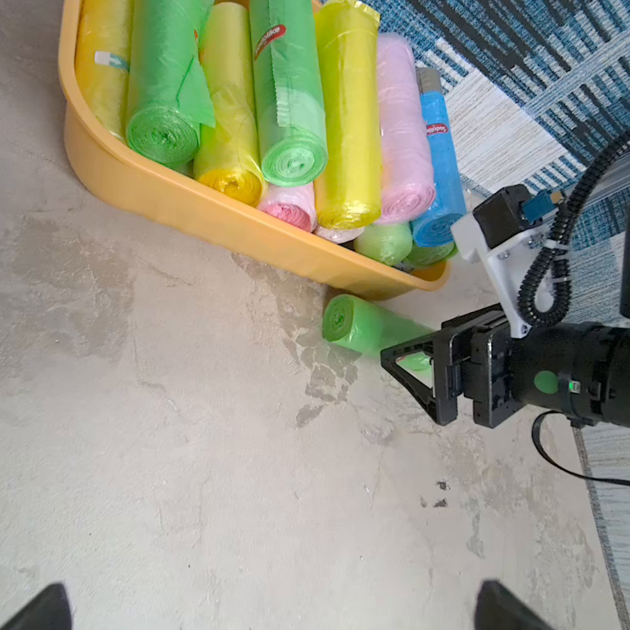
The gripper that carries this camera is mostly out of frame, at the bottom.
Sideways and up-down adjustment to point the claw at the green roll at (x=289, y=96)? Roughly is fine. 0in to the right / 4in up
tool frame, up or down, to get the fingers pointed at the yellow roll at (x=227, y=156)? up
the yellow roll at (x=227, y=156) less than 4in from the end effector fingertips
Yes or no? no
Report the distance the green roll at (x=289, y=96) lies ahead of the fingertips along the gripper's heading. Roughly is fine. 9in
